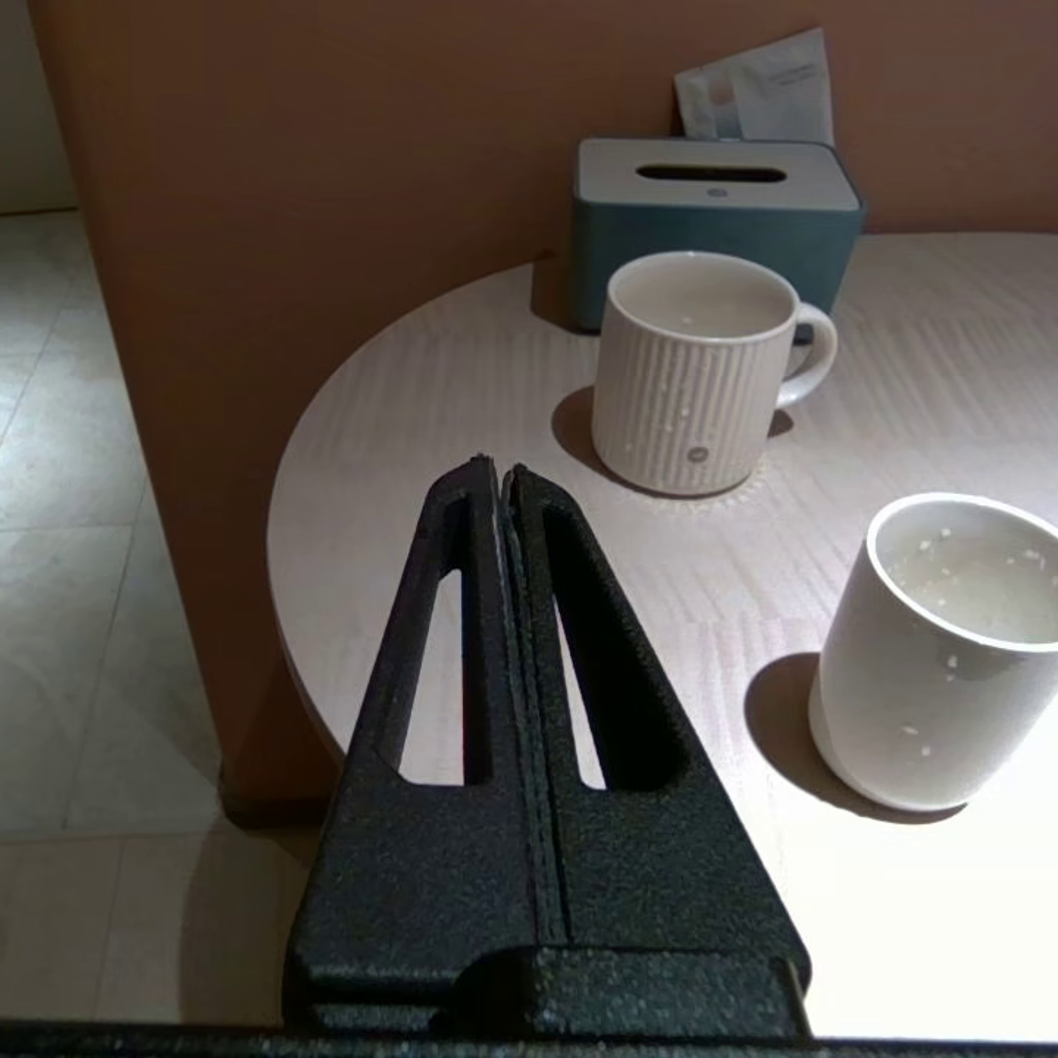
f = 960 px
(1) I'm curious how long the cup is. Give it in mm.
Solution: 118 mm
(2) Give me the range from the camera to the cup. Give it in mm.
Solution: 294 mm
